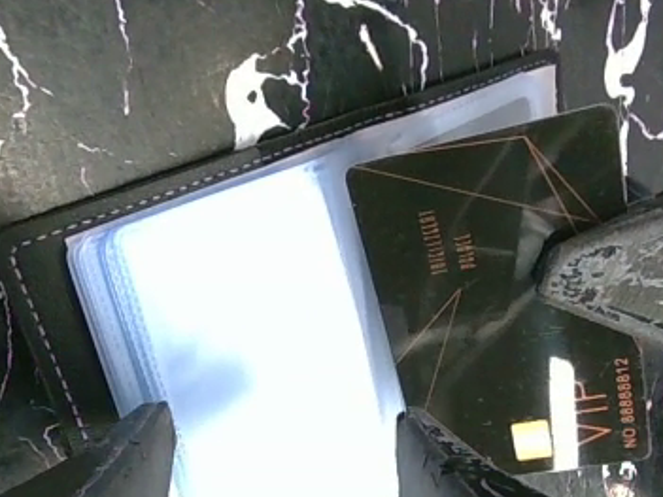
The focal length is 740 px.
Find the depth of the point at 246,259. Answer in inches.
~6.1 inches.
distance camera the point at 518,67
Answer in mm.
~206 millimeters.
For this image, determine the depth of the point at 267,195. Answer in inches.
~6.1 inches.
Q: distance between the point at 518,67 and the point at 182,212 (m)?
~0.109 meters.
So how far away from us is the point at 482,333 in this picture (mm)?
~167 millimeters.
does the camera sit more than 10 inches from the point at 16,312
No.
